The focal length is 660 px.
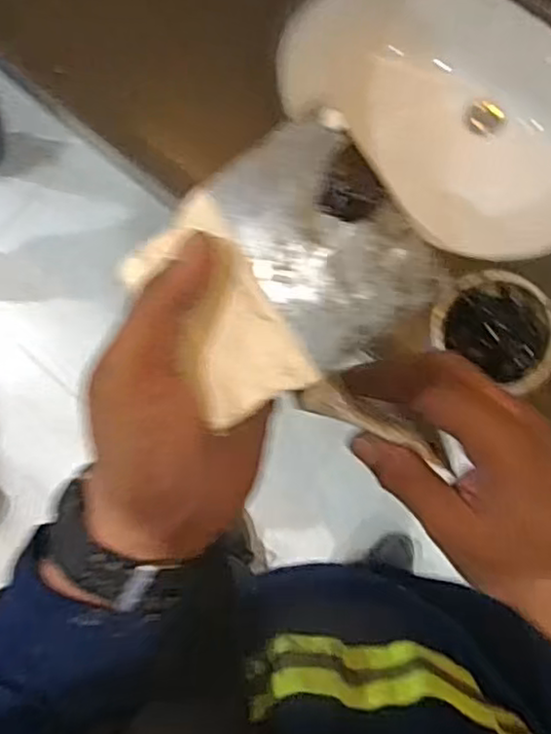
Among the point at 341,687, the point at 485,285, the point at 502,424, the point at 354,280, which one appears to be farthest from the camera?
the point at 485,285

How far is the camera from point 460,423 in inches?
11.82

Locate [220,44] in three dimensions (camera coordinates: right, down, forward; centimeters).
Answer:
(-6.8, -43.5, 88.6)

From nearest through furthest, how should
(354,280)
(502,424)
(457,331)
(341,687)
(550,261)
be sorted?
(354,280), (502,424), (341,687), (457,331), (550,261)

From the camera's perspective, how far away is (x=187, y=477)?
267 mm

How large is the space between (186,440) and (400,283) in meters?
0.100

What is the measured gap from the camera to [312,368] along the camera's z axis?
25.2 centimetres

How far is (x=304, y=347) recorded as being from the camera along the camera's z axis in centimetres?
25.4

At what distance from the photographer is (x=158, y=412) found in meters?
0.253

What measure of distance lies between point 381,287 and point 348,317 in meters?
0.017

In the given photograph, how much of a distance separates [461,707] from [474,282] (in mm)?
344

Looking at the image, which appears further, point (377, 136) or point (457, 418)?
point (377, 136)

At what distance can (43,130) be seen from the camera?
68.24 inches

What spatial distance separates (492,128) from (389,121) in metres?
0.149

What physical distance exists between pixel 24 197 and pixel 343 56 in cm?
113.9

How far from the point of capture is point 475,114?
3.005 feet

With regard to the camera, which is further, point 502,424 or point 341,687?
point 341,687

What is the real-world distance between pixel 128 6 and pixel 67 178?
3.155 feet

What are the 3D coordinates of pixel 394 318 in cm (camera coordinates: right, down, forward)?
(4.6, -1.9, 24.3)

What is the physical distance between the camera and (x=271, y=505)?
1449 millimetres

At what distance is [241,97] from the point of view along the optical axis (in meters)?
0.907

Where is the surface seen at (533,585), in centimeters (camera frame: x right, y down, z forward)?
(12.2, 10.1, 30.0)

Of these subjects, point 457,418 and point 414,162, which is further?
point 414,162
